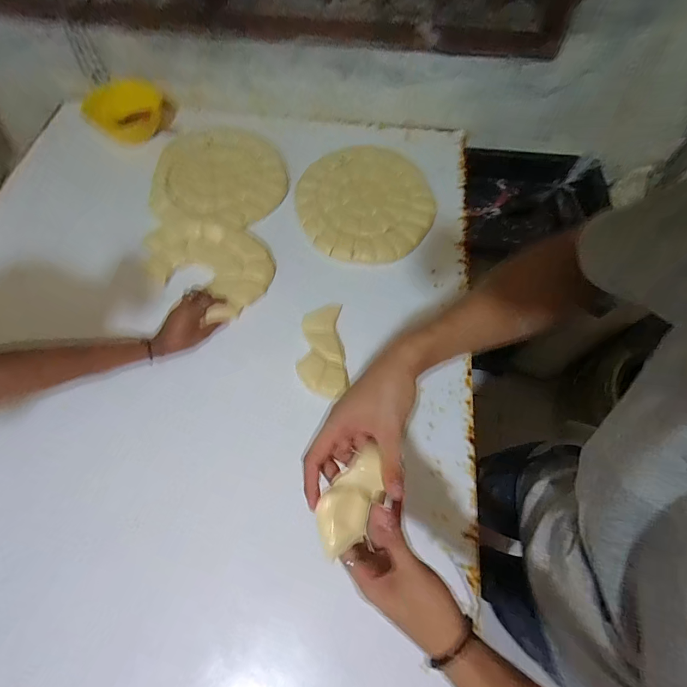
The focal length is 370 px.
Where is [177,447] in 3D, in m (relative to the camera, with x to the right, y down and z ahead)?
(-0.313, 0.196, 0.698)

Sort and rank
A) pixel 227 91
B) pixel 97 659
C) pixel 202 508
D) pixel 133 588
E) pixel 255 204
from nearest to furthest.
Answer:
1. pixel 97 659
2. pixel 133 588
3. pixel 202 508
4. pixel 255 204
5. pixel 227 91

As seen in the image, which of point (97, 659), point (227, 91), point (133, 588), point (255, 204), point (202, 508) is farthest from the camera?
point (227, 91)

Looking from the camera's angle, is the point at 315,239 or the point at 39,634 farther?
the point at 315,239

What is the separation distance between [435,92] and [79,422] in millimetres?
971

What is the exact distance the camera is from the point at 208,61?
2.786 feet

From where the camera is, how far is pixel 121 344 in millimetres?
570

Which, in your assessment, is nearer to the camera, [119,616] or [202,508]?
[119,616]

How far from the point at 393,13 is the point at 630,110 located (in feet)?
1.85

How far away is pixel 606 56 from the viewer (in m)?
0.73

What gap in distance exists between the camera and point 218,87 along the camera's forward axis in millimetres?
905

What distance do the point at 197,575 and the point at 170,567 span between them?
4.2cm

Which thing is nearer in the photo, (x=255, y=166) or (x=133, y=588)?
(x=133, y=588)

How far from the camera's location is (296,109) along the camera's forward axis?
35.58 inches

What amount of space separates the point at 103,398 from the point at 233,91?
0.77 m

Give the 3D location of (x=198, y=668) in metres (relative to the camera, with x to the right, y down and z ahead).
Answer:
(-0.192, 0.430, 0.490)

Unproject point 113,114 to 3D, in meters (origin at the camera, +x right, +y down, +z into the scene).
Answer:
(-0.517, -0.514, 0.830)

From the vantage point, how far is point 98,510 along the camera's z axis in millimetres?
590

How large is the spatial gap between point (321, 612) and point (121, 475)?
40.2cm

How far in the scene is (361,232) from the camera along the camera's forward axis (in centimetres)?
72.1

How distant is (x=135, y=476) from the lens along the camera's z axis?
25.13 inches

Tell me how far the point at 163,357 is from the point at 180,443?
19.2 cm

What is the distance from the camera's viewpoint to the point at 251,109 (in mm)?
942
